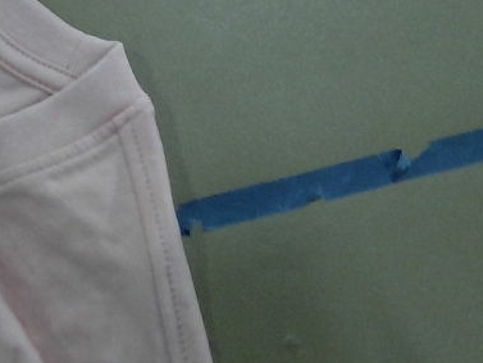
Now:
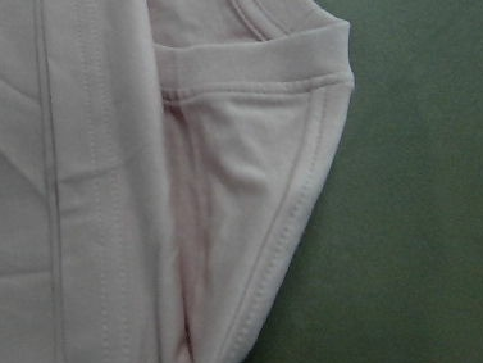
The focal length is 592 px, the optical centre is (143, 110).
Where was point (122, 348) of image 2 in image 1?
out of view
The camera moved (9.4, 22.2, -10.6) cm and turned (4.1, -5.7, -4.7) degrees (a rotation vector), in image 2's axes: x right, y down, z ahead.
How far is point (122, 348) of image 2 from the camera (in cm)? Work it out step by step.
In image 1: out of view, so can't triangulate
Depth ≈ 18.9 cm
